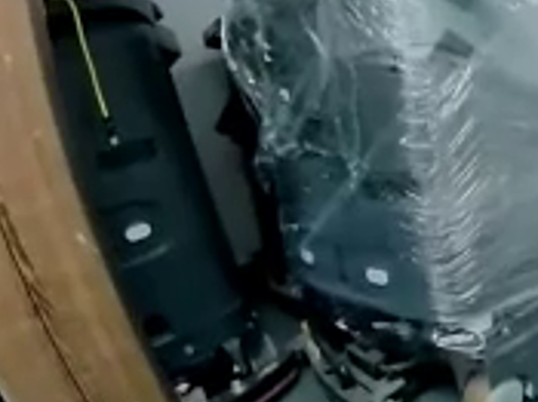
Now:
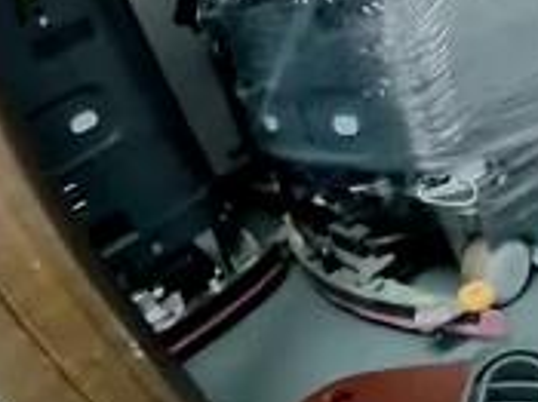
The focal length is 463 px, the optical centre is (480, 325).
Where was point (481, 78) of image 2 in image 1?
[496, 251]
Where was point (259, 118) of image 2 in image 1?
[296, 248]
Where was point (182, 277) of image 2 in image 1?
[204, 372]
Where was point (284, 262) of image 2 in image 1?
[299, 367]
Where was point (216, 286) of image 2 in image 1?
[238, 387]
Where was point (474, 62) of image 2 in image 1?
[493, 239]
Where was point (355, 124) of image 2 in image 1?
[385, 277]
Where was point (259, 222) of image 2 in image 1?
[276, 323]
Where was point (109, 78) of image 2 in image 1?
[165, 194]
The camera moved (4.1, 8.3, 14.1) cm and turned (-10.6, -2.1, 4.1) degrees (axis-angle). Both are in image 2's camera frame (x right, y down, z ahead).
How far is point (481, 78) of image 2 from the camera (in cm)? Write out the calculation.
In image 1: (496, 251)
Lens distortion: too large to triangulate
Depth ~ 65.1 cm
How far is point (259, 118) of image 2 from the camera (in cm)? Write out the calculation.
In image 1: (296, 248)
Lens distortion: too large to triangulate
Depth ~ 81.4 cm
